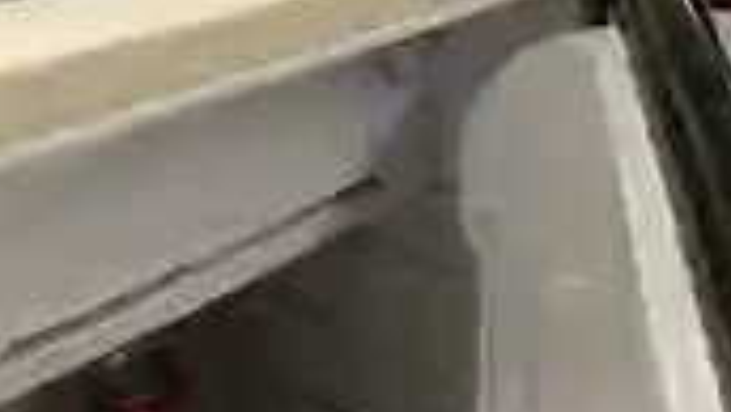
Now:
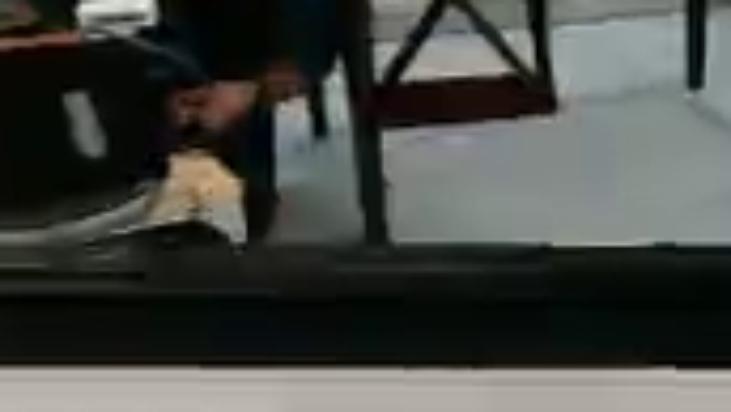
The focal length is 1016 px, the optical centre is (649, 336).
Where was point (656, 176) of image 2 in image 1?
out of view
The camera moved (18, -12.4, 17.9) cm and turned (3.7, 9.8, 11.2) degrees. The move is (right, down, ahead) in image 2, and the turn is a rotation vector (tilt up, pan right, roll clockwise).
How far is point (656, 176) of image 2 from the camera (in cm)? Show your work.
Match in image 1: out of view, so can't triangulate
Depth by eye ≈ 250.7 cm
